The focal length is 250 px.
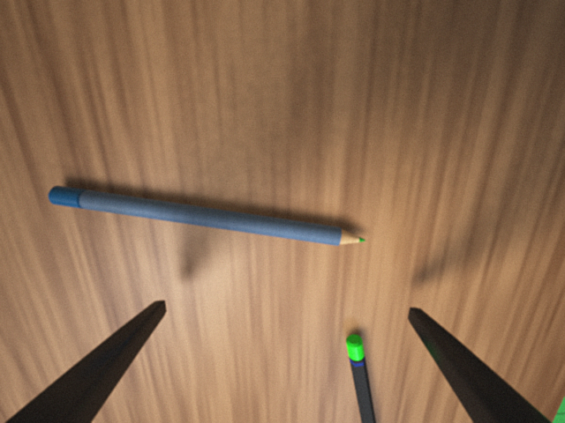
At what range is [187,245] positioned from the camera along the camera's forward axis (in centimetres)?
10.9

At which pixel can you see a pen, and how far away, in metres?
(199, 216), 0.096 metres

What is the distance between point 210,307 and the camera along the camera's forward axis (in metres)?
0.12

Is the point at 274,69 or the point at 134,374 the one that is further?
the point at 134,374

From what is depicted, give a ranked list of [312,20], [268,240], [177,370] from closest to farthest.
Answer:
[312,20]
[268,240]
[177,370]

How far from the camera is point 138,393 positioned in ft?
0.45

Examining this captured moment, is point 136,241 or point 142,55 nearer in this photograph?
point 142,55

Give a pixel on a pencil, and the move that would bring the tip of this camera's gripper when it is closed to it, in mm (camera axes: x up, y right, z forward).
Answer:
[360,378], offset (-41, 37, 18)

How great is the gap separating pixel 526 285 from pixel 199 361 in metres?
0.16

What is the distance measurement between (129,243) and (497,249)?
0.524 ft

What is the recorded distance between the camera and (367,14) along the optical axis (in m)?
0.08

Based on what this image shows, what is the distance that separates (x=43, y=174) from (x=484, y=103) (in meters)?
0.17

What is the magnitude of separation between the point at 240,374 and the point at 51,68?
155mm

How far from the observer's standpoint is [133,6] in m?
0.08

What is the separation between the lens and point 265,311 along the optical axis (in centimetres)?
11.9

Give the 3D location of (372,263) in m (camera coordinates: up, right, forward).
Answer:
(-0.023, 0.040, 0.110)

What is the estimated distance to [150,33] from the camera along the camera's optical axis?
8.5 cm

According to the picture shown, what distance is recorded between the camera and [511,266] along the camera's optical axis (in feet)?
0.36

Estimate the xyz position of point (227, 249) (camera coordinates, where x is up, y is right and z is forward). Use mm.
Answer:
(-17, -24, 109)
